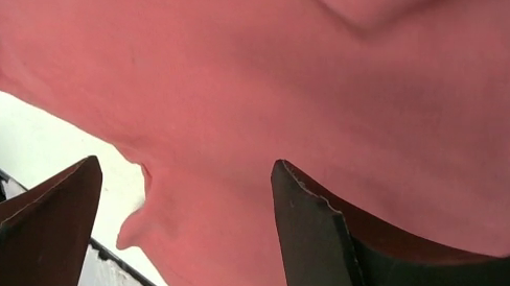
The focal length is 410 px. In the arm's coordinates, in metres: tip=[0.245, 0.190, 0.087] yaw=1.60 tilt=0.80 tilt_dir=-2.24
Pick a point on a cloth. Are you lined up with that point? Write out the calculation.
Cloth: pixel (229, 20)
Going straight down, the gripper lands at: (278, 113)
Offset right in the picture ≈ -0.029 m
Offset up in the picture ≈ 0.042 m
Picture right, in the arm's axes = (cos(yaw), sin(yaw)) = (cos(1.60), sin(1.60)) = (-0.029, 1.000)
Picture up, in the arm's axes = (-sin(yaw), cos(yaw)) = (-1.000, -0.029)
Move = offset right · picture right + offset up · picture up = -0.029 · (-0.029, 1.000) + 0.042 · (-1.000, -0.029) = (-0.041, -0.030) m
New position = tip + move = (0.245, 0.190) + (-0.041, -0.030) = (0.204, 0.160) m
Length of the move = √((-0.041)² + (-0.030)²) = 0.051 m
Lined up (within 0.02 m)? 0.051 ≥ 0.02, so no
